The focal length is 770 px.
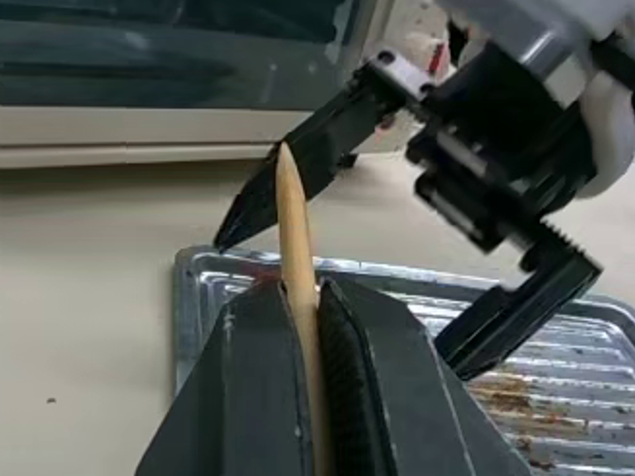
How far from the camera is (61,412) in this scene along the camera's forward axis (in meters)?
0.261

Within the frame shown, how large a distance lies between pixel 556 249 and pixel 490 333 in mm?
37

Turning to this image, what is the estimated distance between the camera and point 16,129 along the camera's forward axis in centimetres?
36.3

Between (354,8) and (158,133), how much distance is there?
13.8 centimetres

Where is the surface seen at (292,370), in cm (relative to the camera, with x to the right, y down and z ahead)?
(-0.3, 1.3, 7.4)

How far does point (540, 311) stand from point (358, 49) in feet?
0.809

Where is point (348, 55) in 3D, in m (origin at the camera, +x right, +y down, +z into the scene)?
(0.017, -0.111, 0.474)

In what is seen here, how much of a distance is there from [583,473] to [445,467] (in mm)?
266

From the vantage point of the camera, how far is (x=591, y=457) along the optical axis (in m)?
0.315

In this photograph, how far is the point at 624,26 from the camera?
0.775ft

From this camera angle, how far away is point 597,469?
309mm

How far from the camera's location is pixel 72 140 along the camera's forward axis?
38.3 centimetres

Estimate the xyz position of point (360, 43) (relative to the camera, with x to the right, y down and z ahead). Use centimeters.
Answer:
(2.4, -11.7, 47.1)

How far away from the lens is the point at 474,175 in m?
0.272

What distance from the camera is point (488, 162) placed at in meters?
0.265

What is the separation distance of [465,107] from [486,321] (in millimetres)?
75

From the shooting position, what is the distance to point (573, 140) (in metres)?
0.261
